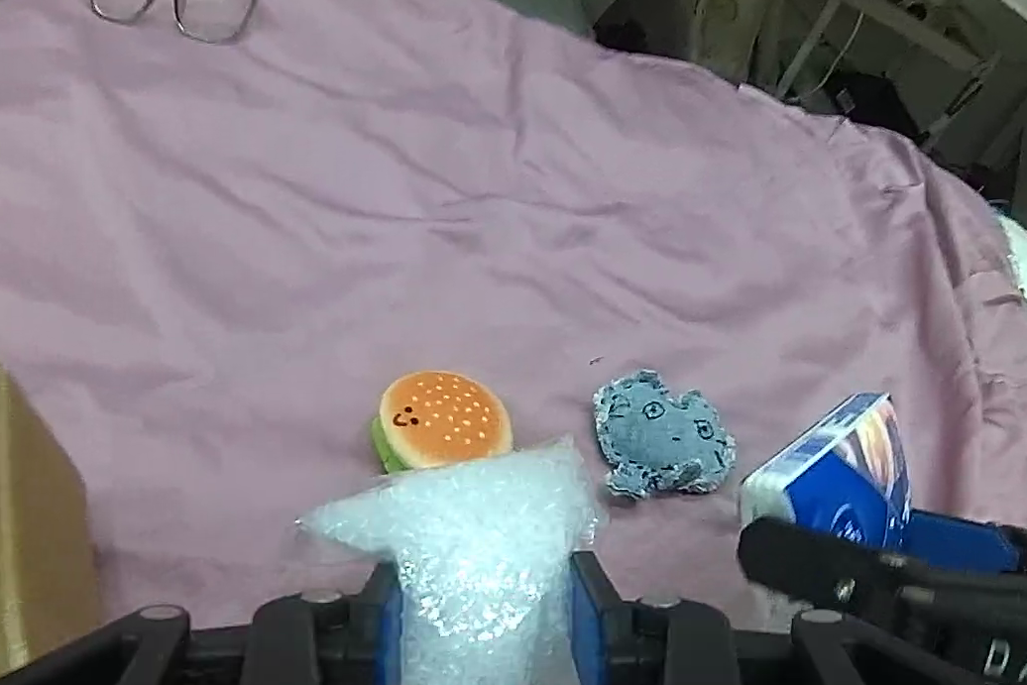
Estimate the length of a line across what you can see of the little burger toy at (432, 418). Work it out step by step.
Physical size ≈ 5.2 cm
Edge pixels: (371, 429), (504, 406)
Size in the image = √((504 - 371)² + (429 - 406)²) = 135 px
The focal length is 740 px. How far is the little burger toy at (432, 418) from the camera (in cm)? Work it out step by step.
Distance = focal length × physical size / size in the image = 740 × 5.2 / 135 = 28.5 cm
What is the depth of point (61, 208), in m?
0.314
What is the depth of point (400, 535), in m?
0.141
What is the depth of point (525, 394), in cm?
32.9
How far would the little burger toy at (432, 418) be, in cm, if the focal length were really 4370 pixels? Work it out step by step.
Distance = focal length × physical size / size in the image = 4370 × 5.2 / 135 = 168.3 cm
